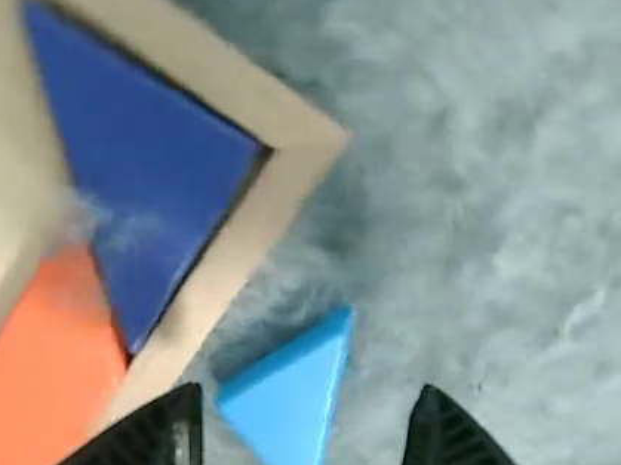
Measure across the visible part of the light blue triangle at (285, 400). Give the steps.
Actual span ≈ 2.5 cm
Edge pixels: (218, 386), (334, 411)
Span in pixels = sqrt((334 - 218)^2 + (411 - 386)^2) = 119 px
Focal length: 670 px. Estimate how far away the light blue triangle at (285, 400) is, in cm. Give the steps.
Depth = focal length * actual span / span in pixels = 670 * 2.5 / 119 = 14.1 cm
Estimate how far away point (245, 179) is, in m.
0.12
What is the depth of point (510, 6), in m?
0.12
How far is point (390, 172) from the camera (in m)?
0.13
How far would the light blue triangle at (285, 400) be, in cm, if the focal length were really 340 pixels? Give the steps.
Depth = focal length * actual span / span in pixels = 340 * 2.5 / 119 = 7.1 cm
